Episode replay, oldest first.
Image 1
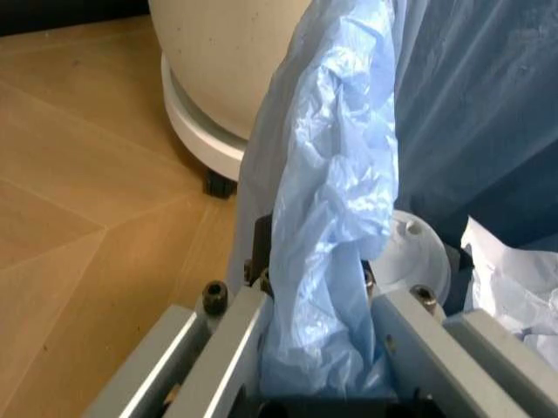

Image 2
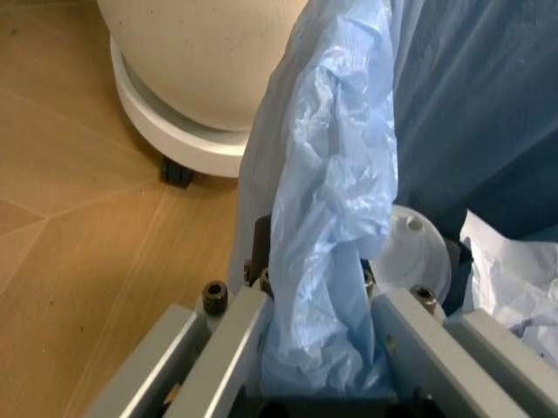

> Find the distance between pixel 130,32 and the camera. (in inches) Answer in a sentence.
That's 13.6in.
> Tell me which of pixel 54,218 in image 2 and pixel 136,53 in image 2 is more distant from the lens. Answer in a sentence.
Pixel 54,218 in image 2 is more distant.
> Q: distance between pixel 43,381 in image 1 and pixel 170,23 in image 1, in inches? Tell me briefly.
Around 15.7in.
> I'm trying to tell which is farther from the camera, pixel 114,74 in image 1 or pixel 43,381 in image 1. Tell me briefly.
Pixel 114,74 in image 1, by depth.
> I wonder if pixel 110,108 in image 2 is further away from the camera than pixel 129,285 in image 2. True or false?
true
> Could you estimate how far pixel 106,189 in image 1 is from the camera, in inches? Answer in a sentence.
It's about 20.4in away.
